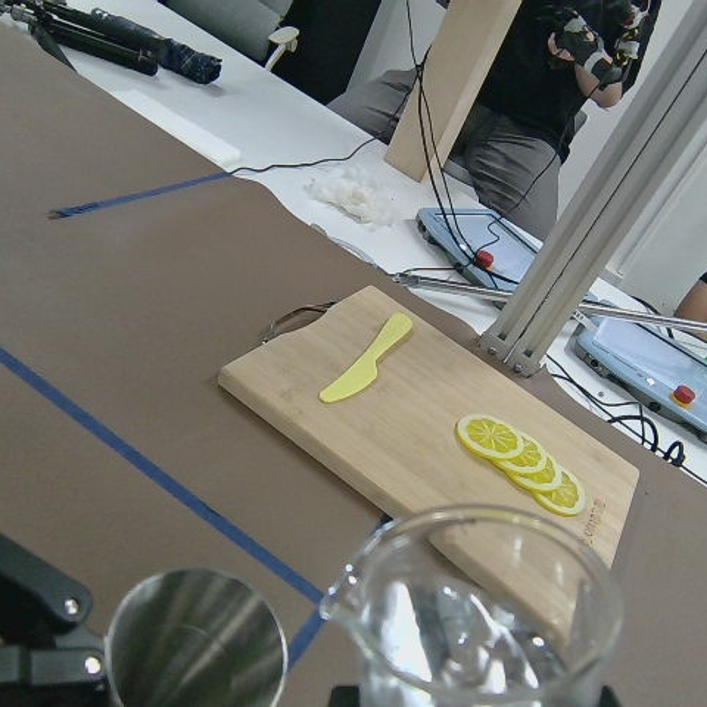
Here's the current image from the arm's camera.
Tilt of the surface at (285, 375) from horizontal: 1°
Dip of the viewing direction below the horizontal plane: 35°
